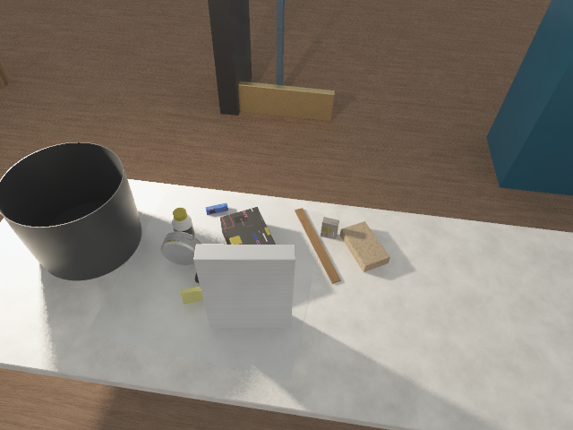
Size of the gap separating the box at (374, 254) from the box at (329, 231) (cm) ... 0.7
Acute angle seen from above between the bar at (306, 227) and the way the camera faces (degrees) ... 22
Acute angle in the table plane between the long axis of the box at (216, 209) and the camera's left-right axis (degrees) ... 17
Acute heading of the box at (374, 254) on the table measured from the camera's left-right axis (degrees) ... 67
